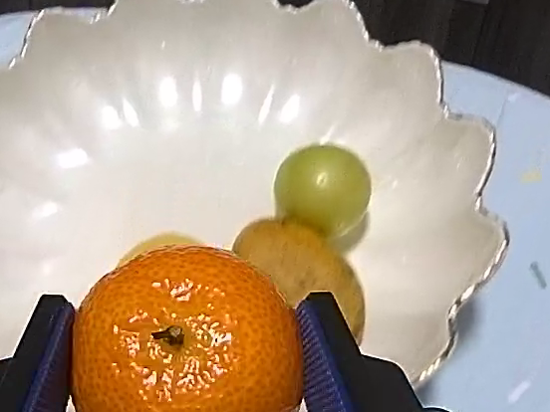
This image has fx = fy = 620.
> The green fruit at pixel (322, 183) less wide than 10 centimetres? (Y/N)
Y
> Please compare the white scalloped bowl at pixel (134, 120) and the green fruit at pixel (322, 183) and say which is nearer to the camera.
The green fruit is closer to the camera.
> Estimate the distance that separates the green fruit at pixel (322, 183) and the white scalloped bowl at pixel (134, 120).
I'd say 13.6 centimetres.
